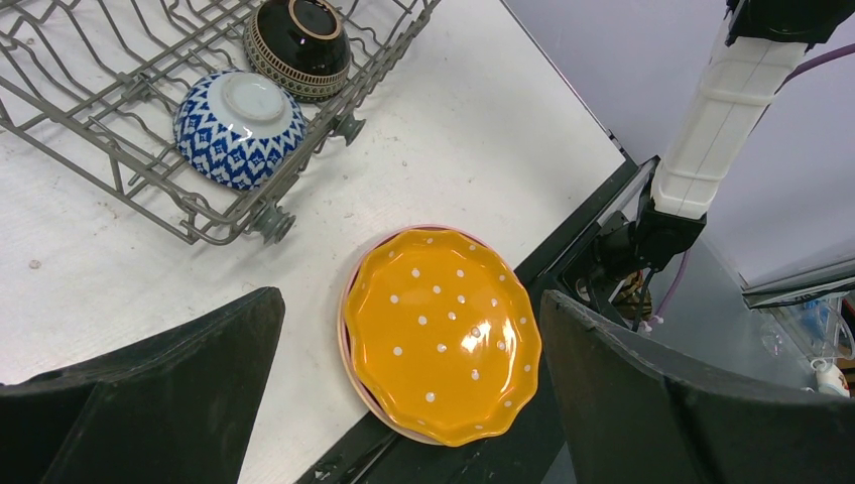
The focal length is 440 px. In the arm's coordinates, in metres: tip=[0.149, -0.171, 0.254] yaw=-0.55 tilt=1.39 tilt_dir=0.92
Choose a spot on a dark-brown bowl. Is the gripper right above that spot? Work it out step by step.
Dark-brown bowl: at (299, 45)
Going straight down, the gripper lands at: (268, 392)
Offset right in the image ≈ -0.035 m, ignoring height (the point only appears right of the landing spot because of the viewpoint)
Offset up in the image ≈ 0.308 m
Image right, in the arm's axes = (cos(yaw), sin(yaw)) = (cos(-0.55), sin(-0.55)) = (0.853, -0.523)
Image up, in the arm's axes = (-sin(yaw), cos(yaw)) = (0.523, 0.853)
Move = offset right × image right + offset up × image up = -0.035 × (0.853, -0.523) + 0.308 × (0.523, 0.853) = (0.131, 0.281) m
Target = tip + move = (0.149, -0.171) + (0.131, 0.281) = (0.280, 0.110) m
Length of the move = √(0.131² + 0.281²) = 0.310 m
Lined up (within 0.02 m)? 0.310 ≥ 0.02, so no
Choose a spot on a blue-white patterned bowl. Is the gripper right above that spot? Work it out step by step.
Blue-white patterned bowl: at (240, 126)
Going straight down, the gripper lands at: (268, 392)
Offset right in the image ≈ -0.067 m
Offset up in the image ≈ 0.195 m
Image right, in the arm's axes = (cos(yaw), sin(yaw)) = (cos(-0.55), sin(-0.55)) = (0.853, -0.523)
Image up, in the arm's axes = (-sin(yaw), cos(yaw)) = (0.523, 0.853)
Move = offset right × image right + offset up × image up = -0.067 × (0.853, -0.523) + 0.195 × (0.523, 0.853) = (0.045, 0.201) m
Target = tip + move = (0.149, -0.171) + (0.045, 0.201) = (0.194, 0.030) m
Length of the move = √(0.045² + 0.201²) = 0.206 m
Lined up (within 0.02 m)? 0.206 ≥ 0.02, so no
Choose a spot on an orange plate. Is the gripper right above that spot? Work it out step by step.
Orange plate: at (443, 333)
Going straight down, the gripper lands at: (268, 392)
Offset right in the image ≈ 0.139 m
Offset up in the image ≈ 0.060 m
Image right, in the arm's axes = (cos(yaw), sin(yaw)) = (cos(-0.55), sin(-0.55)) = (0.853, -0.523)
Image up, in the arm's axes = (-sin(yaw), cos(yaw)) = (0.523, 0.853)
Move = offset right × image right + offset up × image up = 0.139 × (0.853, -0.523) + 0.060 × (0.523, 0.853) = (0.150, -0.022) m
Target = tip + move = (0.149, -0.171) + (0.150, -0.022) = (0.299, -0.193) m
Length of the move = √(0.150² + (-0.022)²) = 0.152 m
Lined up (within 0.02 m)? 0.152 ≥ 0.02, so no
